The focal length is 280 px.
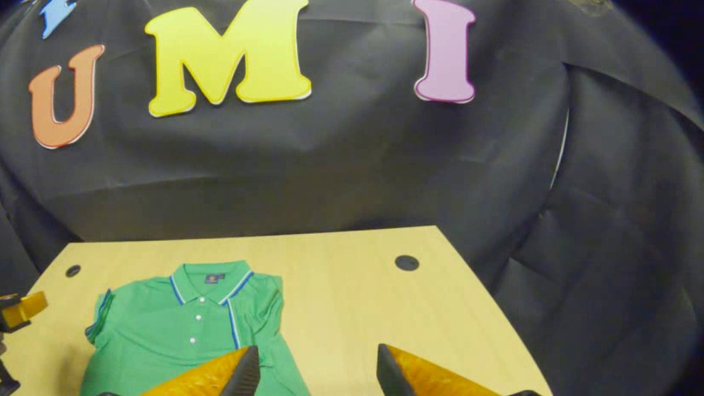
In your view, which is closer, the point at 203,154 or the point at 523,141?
the point at 203,154

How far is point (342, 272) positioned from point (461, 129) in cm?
45.5

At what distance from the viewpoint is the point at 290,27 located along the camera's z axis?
44.5cm

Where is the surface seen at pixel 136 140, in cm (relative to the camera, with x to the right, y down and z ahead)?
(-46.1, -16.6, 45.9)

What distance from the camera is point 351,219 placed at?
67.2 cm

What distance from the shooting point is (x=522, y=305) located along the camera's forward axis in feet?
2.512

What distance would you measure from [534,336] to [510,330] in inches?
21.47

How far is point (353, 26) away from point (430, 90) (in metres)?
0.221

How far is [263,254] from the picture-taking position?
0.576m

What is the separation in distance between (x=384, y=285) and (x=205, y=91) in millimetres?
568

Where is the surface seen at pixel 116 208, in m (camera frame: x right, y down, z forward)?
(-0.582, 0.007, 0.505)

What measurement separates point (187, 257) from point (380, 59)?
64.7 cm

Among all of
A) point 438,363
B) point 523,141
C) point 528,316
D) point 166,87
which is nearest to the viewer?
point 438,363

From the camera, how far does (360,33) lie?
1.554ft

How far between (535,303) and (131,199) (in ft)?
4.107

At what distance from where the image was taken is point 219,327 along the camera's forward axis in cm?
36.2

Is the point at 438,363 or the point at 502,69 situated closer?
the point at 438,363

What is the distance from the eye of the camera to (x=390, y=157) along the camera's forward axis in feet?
1.981

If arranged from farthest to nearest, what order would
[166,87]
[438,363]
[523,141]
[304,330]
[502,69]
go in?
[523,141] → [502,69] → [166,87] → [304,330] → [438,363]

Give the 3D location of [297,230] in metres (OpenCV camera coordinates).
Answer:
(-0.132, 0.088, 0.657)

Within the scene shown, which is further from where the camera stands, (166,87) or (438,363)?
(166,87)

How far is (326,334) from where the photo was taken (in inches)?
14.93

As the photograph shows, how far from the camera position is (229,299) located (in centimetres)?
42.9
